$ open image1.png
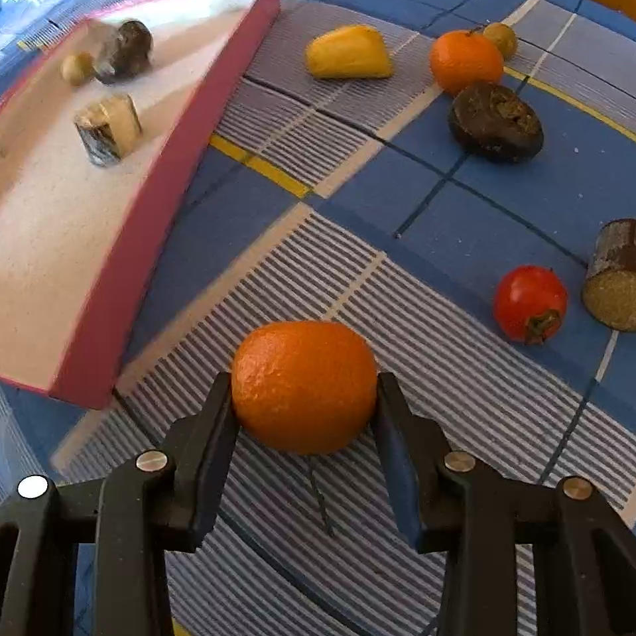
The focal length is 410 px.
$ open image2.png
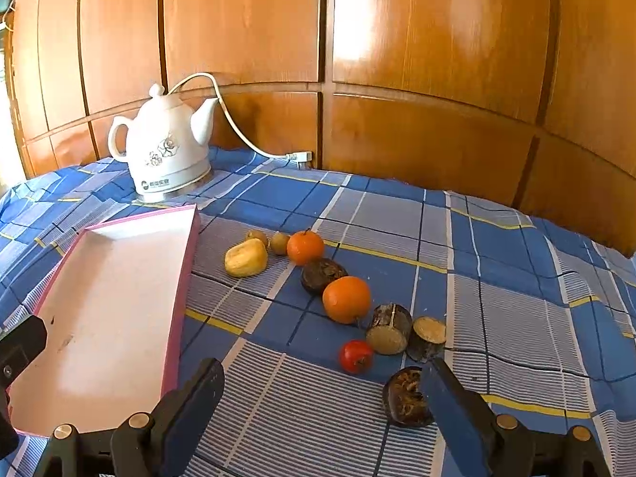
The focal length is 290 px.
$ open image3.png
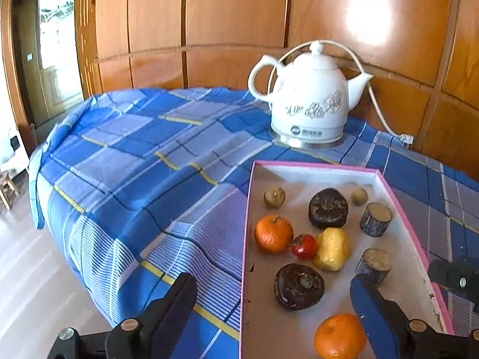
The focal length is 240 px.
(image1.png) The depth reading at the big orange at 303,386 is 10.1 cm.
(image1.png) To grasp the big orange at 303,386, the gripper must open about 3.9 cm.
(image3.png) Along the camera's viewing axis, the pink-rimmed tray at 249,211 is 25.6 cm out.
